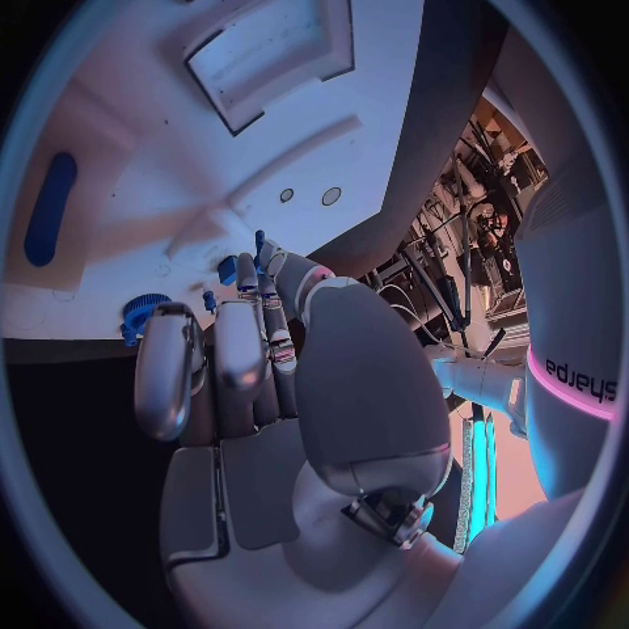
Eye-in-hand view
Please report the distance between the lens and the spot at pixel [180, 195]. About 90 mm.
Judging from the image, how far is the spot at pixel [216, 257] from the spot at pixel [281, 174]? 91 mm or so.
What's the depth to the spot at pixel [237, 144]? That's 85 mm.
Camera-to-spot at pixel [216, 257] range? Approximately 158 mm.
